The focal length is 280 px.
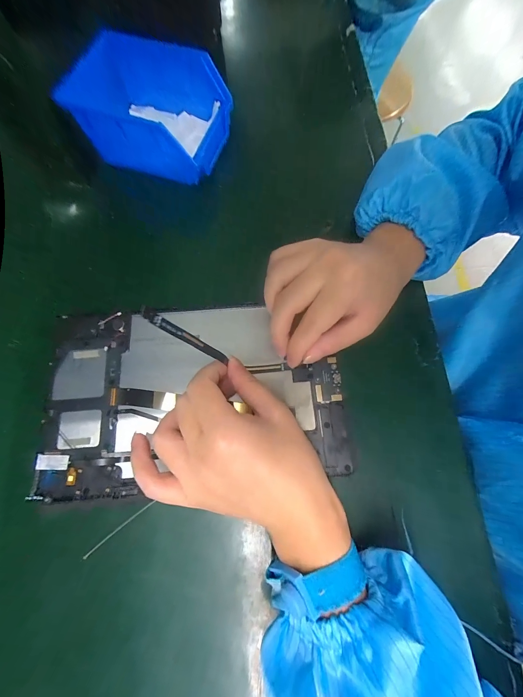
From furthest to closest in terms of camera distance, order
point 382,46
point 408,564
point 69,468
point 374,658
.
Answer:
1. point 382,46
2. point 69,468
3. point 408,564
4. point 374,658

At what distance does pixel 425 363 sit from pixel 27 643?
1.001m

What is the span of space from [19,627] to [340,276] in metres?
0.976

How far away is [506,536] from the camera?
21.3 centimetres

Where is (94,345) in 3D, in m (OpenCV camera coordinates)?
(-0.143, -0.003, 0.239)

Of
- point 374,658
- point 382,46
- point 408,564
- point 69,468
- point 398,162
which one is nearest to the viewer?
point 374,658

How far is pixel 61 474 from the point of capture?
209 mm

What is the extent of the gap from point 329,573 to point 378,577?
0.157ft

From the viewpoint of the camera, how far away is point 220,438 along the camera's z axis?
0.522ft

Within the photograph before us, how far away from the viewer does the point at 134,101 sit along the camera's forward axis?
0.333 metres

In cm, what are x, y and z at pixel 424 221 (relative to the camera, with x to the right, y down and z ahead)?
(13.8, -10.8, 23.7)

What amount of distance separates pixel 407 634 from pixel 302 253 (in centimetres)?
23.5

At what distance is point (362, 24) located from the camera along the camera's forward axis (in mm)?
537

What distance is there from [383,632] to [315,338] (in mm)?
166

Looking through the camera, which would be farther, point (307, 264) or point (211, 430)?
point (307, 264)

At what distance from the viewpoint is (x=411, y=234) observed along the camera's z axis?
0.781ft

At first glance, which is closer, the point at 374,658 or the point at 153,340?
the point at 374,658

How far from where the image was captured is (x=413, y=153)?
0.237 m

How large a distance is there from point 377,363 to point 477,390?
0.090 m

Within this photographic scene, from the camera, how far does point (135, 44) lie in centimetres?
28.2

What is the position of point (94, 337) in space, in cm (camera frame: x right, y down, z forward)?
(-14.4, -1.0, 24.1)

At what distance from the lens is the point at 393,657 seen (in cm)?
13.4

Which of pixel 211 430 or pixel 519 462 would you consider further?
pixel 519 462
